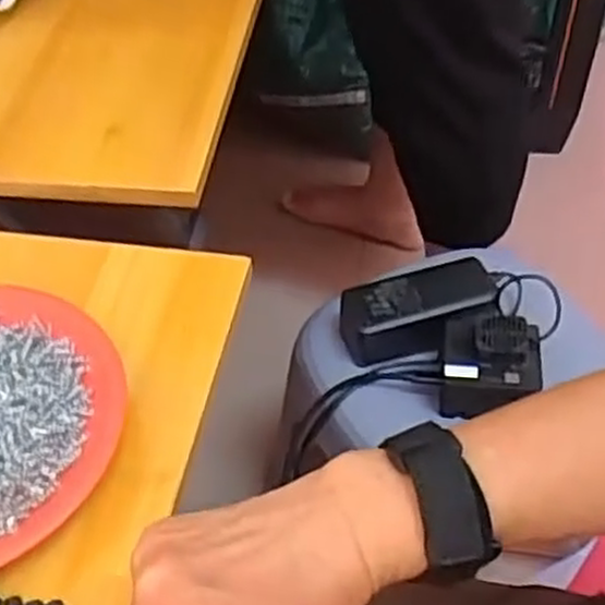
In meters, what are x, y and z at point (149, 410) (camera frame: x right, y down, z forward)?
(-0.088, 0.063, 0.474)

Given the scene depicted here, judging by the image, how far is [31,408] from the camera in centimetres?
45.2

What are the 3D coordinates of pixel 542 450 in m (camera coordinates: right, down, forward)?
(0.092, 0.059, 0.328)

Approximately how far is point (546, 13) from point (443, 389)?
35.03 inches

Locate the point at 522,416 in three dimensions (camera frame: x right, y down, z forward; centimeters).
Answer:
(8.6, 4.6, 33.6)

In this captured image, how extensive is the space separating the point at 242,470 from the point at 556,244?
0.671 metres

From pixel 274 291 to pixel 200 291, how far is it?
29.18 inches

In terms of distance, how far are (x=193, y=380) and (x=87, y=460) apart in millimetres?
85

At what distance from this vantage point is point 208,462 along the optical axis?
1.117 m

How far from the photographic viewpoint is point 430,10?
0.786m

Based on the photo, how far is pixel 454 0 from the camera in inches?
30.53

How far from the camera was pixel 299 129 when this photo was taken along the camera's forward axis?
55.30 inches

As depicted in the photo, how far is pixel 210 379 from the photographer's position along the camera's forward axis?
500 millimetres

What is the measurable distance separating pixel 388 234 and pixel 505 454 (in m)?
0.964

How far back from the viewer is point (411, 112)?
879mm

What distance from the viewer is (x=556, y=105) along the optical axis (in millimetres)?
1395

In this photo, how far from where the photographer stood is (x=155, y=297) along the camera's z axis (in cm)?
53.2
